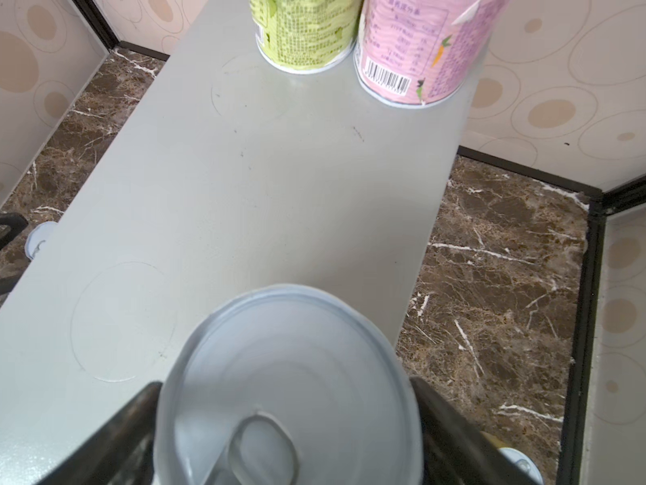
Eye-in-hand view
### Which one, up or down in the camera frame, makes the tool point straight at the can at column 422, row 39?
In image space, the end effector points at the can at column 422, row 39 after moving up.

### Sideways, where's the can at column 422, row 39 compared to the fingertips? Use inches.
The sideways correction needed to align the end effector with the can at column 422, row 39 is 3 in to the right.

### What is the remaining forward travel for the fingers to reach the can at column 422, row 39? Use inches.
The remaining forward travel before the fingers are even with the can at column 422, row 39 is 4 in.

